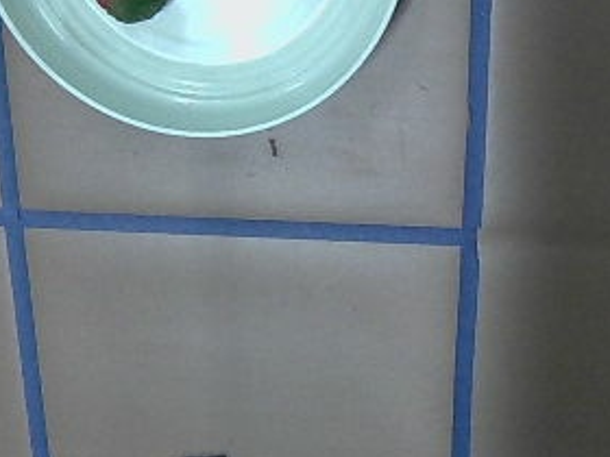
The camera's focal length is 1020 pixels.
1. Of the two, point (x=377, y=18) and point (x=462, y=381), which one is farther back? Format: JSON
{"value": "point (x=462, y=381)"}
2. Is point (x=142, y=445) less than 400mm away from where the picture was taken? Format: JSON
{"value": false}
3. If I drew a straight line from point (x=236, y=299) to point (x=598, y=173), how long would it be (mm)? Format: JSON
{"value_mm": 205}
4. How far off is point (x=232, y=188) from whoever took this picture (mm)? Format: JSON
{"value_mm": 537}
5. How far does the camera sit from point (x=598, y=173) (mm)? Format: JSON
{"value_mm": 498}
